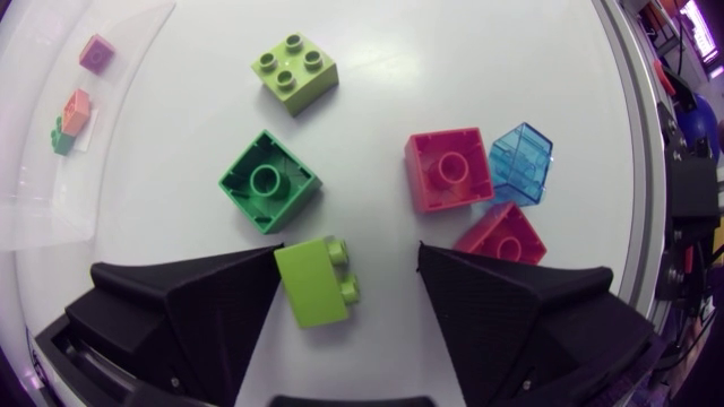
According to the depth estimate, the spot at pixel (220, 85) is 13.3 centimetres from the camera.
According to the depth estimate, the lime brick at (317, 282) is 8.8 centimetres from the camera.
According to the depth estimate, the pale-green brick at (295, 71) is 11.0 centimetres from the camera.
